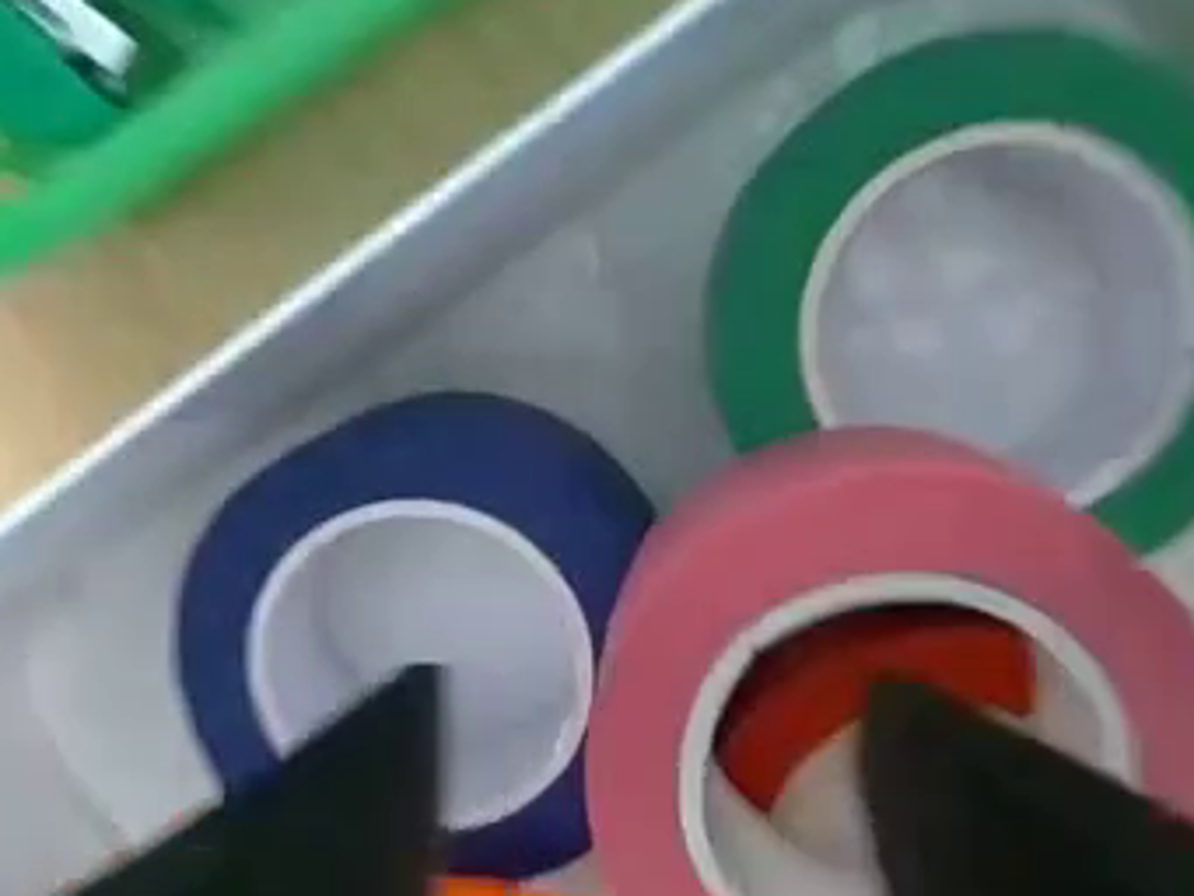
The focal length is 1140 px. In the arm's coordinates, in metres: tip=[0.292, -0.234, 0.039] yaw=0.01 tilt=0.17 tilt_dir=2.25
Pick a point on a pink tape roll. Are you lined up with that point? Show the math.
Pink tape roll: at (653, 726)
Spot straight below the gripper: (664, 714)
Error right in the picture ~ -0.001 m
Error up in the picture ~ 0.000 m
Picture right, in the arm's axes = (cos(yaw), sin(yaw)) = (cos(0.01), sin(0.01)) = (1.000, 0.010)
Picture up, in the arm's axes = (-sin(yaw), cos(yaw)) = (-0.010, 1.000)
Move = error right * picture right + error up * picture up = -0.001 * (1.000, 0.010) + 0.000 * (-0.010, 1.000) = (-0.001, 0.000) m
Target = tip + move = (0.292, -0.234) + (-0.001, 0.000) = (0.291, -0.234) m
Distance to move = sqrt((-0.001)**2 + 0.000**2) = 0.001 m
Lined up (within 0.02 m)? 0.001 < 0.02, so yes
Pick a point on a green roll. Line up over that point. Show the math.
Green roll: at (1003, 267)
Spot straight below the gripper: (664, 714)
Error right in the picture ~ 0.035 m
Error up in the picture ~ 0.043 m
Picture right, in the arm's axes = (cos(yaw), sin(yaw)) = (cos(0.01), sin(0.01)) = (1.000, 0.010)
Picture up, in the arm's axes = (-sin(yaw), cos(yaw)) = (-0.010, 1.000)
Move = error right * picture right + error up * picture up = 0.035 * (1.000, 0.010) + 0.043 * (-0.010, 1.000) = (0.035, 0.043) m
Target = tip + move = (0.292, -0.234) + (0.035, 0.043) = (0.327, -0.191) m
Distance to move = sqrt(0.035**2 + 0.043**2) = 0.055 m
Lined up to begin with (within 0.02 m)? 0.055 >= 0.02, so no
